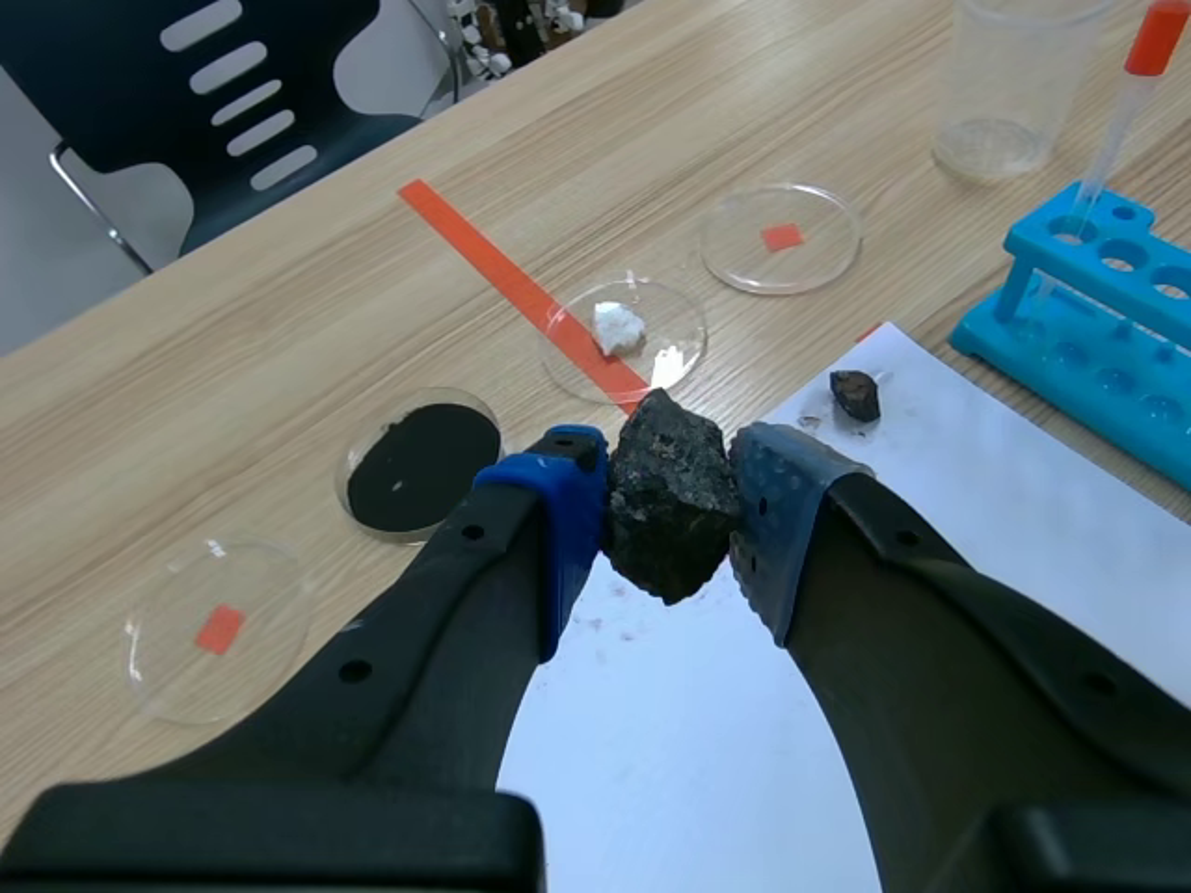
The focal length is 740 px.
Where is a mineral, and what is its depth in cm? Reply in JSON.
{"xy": [669, 473], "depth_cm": 14.1}
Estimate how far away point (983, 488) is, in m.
0.32
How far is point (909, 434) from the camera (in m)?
0.34
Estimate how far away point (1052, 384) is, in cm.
32.6
